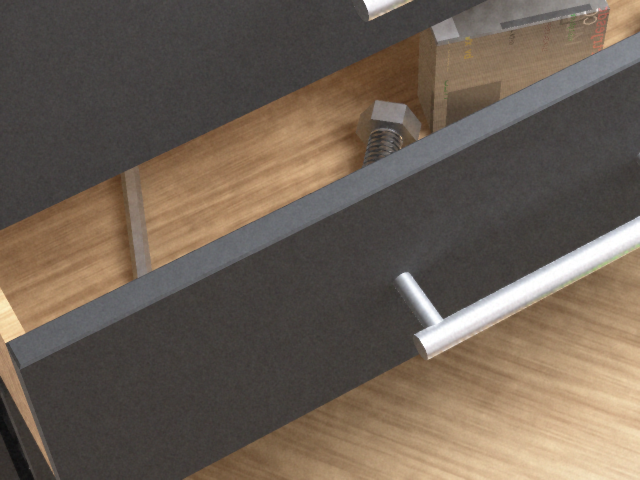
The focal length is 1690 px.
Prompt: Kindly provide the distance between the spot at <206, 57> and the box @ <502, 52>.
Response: 21.8 centimetres.

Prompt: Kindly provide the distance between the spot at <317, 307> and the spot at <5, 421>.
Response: 29.3 centimetres.

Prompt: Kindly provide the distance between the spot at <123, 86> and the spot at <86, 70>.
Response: 1.9 centimetres.

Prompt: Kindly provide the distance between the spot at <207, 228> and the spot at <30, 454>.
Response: 13.8 centimetres.

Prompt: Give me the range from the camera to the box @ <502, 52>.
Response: 74.7 centimetres.

